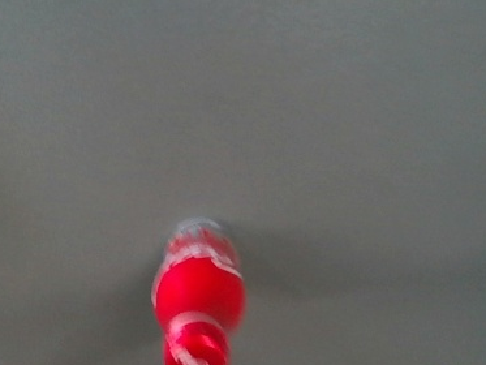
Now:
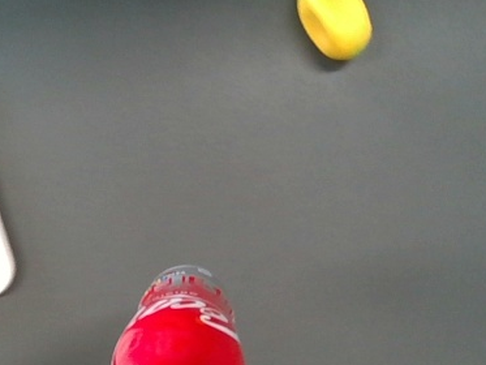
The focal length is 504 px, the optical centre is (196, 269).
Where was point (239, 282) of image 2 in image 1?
[286, 224]
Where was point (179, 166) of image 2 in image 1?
[194, 49]
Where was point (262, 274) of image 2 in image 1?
[321, 211]
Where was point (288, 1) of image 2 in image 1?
out of view
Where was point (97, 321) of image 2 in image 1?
[86, 283]
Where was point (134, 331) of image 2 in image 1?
moved
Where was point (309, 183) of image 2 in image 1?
[395, 68]
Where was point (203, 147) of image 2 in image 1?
[231, 18]
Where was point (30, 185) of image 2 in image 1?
out of view
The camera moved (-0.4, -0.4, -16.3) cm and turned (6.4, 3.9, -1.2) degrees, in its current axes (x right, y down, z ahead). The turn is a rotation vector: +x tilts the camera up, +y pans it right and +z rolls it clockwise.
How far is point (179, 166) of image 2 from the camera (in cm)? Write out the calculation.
In image 1: (194, 49)
Lens distortion: small
Without the rotation = (194, 49) rotated by (-6.4, -3.9, 1.2) degrees = (164, 112)
Shift in y = 112 - 166 = -54 px
Pixels from centre = 112 - 269 = -157 px
Depth = (focal length * move down - pixels from centre * move ahead) / shift = (504 * (-0.4) - (-157) * (-16.3)) / (-54) = (-201.6 - 2559.1) / (-54) = -2760.7 / (-54) = 51.1 cm
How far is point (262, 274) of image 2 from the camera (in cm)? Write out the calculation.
In image 1: (321, 211)
Lens distortion: small
Without the rotation = (321, 211) rotated by (-6.4, -3.9, 1.2) degrees = (285, 270)
Shift in x = 285 - 262 = 23 px
Pixels from centre = 285 - 196 = 89 px
Depth = (focal length * move right - pixels from centre * move ahead) / shift = (504 * (-0.4) - 89 * (-16.3)) / 23 = (-201.6 - (-1450.7)) / 23 = 1249.1 / 23 = 54.3 cm
